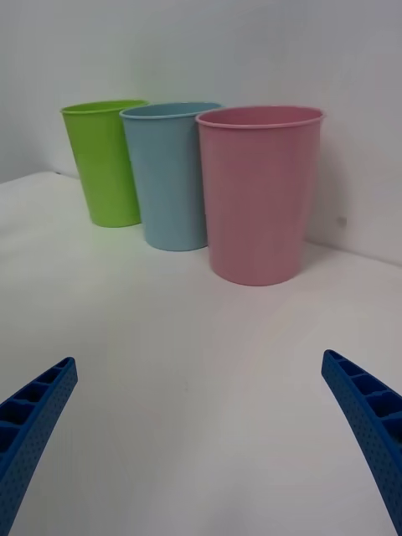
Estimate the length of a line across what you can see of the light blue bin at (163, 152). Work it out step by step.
Physical size ≈ 26.4 cm
Opposite edges: (170, 103), (175, 249)
Apparent size = √((175 - 170)² + (249 - 103)²) = 146 px
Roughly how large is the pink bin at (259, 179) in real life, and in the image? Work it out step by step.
Physical size ≈ 26.4 cm
Opposite edges: (260, 106), (260, 285)
Apparent size = 285 - 106 = 179 px
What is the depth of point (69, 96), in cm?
82.3
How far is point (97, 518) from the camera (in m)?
0.25
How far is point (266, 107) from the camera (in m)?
0.48
